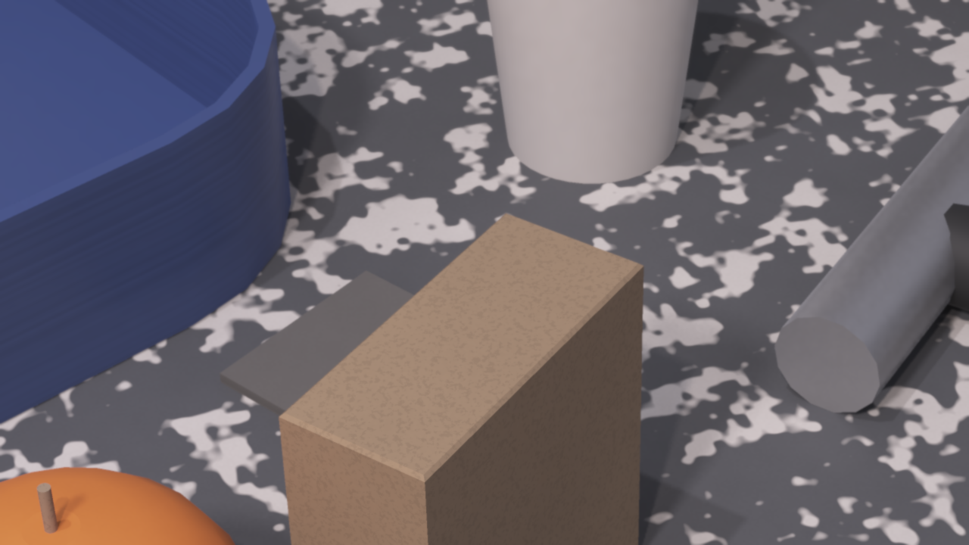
> What's the range from the camera to the spot at (561, 51)?
62.1 cm
> How far is the spot at (411, 305) located from the spot at (805, 13)?
27.5 cm
> Which is at less depth: the spot at (465, 266) or the spot at (54, 424)?
The spot at (465, 266)
